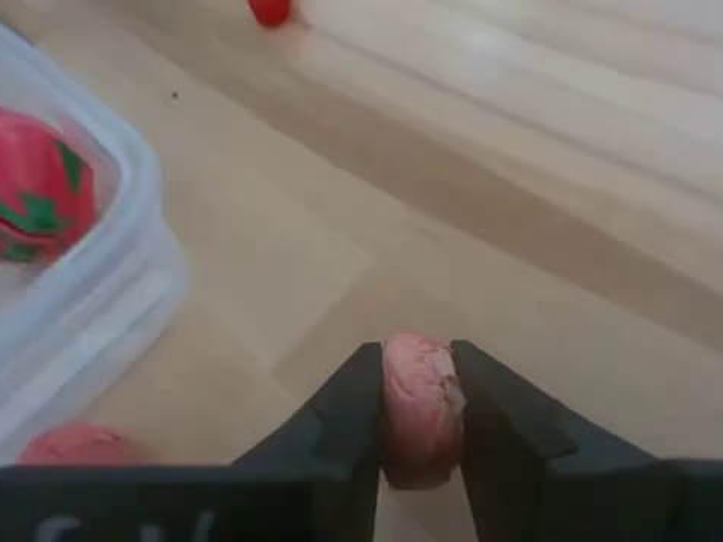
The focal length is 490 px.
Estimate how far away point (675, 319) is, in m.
0.123
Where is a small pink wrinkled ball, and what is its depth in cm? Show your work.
Pixel: (425, 401)
Edge pixels: (424, 337), (424, 488)
Size in the image = 488 - 337 = 151 px
Physical size ~ 2.8 cm
Depth = focal length * physical size / size in the image = 490 * 2.8 / 151 = 9.1 cm
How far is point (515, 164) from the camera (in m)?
0.158
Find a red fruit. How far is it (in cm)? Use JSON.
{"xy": [0, 193], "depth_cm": 14.3}
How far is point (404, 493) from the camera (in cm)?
11.5
